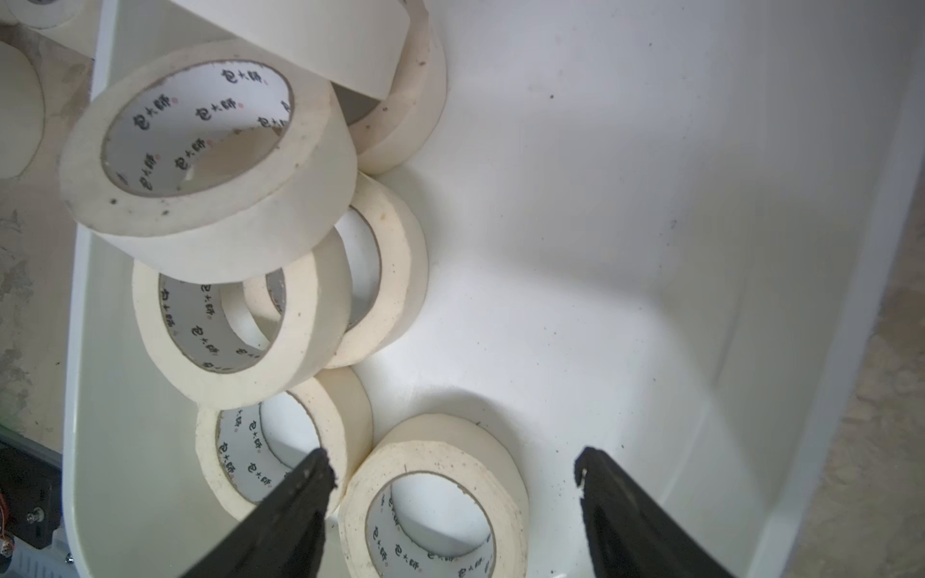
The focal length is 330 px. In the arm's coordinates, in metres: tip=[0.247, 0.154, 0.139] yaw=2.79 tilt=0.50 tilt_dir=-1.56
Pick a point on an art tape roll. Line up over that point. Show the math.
Art tape roll: at (223, 233)
Spot straight below the gripper: (494, 368)
Error right in the image ≈ -0.095 m
Error up in the image ≈ 0.068 m
Image right, in the arm's axes = (cos(yaw), sin(yaw)) = (cos(2.79), sin(2.79)) = (-0.939, 0.344)
Image up, in the arm's axes = (-sin(yaw), cos(yaw)) = (-0.344, -0.939)
Move = error right × image right + error up × image up = -0.095 × (-0.939, 0.344) + 0.068 × (-0.344, -0.939) = (0.066, -0.097) m
Goal = tip + move = (0.247, 0.154) + (0.066, -0.097) = (0.313, 0.057) m
Distance to move = √(0.066² + (-0.097)²) = 0.117 m
Lined up already (within 0.02 m)? 0.117 ≥ 0.02, so no
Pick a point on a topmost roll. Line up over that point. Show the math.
Topmost roll: at (342, 39)
Spot straight below the gripper: (494, 368)
Error right in the image ≈ -0.051 m
Error up in the image ≈ 0.139 m
Image right, in the arm's axes = (cos(yaw), sin(yaw)) = (cos(2.79), sin(2.79)) = (-0.939, 0.344)
Image up, in the arm's axes = (-sin(yaw), cos(yaw)) = (-0.344, -0.939)
Move = error right × image right + error up × image up = -0.051 × (-0.939, 0.344) + 0.139 × (-0.344, -0.939) = (0.000, -0.148) m
Goal = tip + move = (0.247, 0.154) + (0.000, -0.148) = (0.247, 0.006) m
Distance to move = √(0.000² + (-0.148)²) = 0.148 m
Lined up already (within 0.02 m)? 0.148 ≥ 0.02, so no
